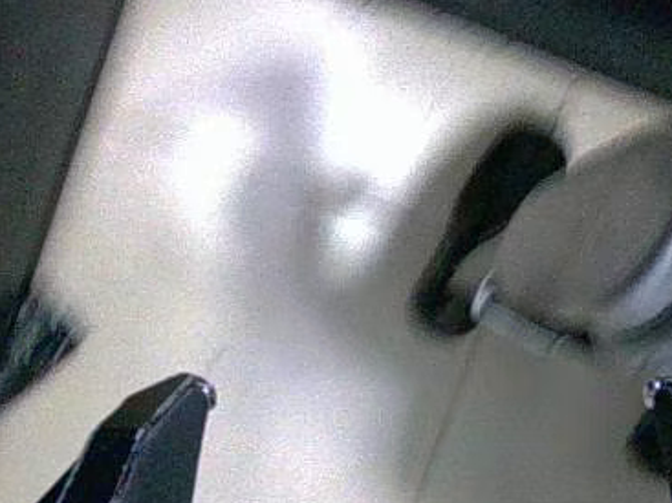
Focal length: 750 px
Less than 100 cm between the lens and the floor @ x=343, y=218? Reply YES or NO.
YES
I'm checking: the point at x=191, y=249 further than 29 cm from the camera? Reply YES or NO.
YES
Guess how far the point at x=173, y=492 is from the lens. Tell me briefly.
The depth is 9.5 cm.
